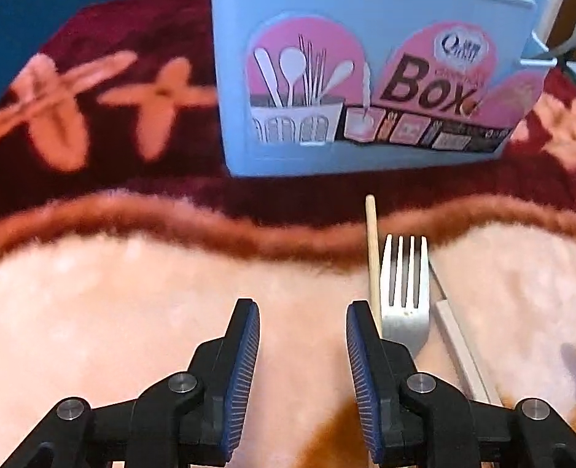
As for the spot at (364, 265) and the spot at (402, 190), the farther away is the spot at (402, 190).
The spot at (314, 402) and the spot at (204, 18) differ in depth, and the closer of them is the spot at (314, 402).
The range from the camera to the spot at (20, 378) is 12.8 cm.
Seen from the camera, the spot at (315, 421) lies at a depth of 13.0 cm.
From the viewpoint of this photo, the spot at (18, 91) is 24.8 cm away.
